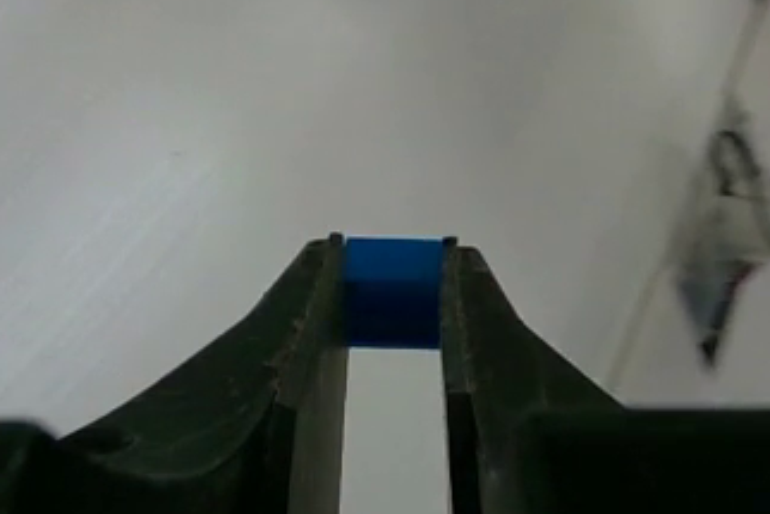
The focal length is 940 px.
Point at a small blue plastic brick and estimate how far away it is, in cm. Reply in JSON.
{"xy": [393, 300], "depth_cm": 13.7}
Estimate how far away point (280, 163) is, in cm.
37.3
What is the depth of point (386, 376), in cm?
41.8
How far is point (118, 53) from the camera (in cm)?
31.4
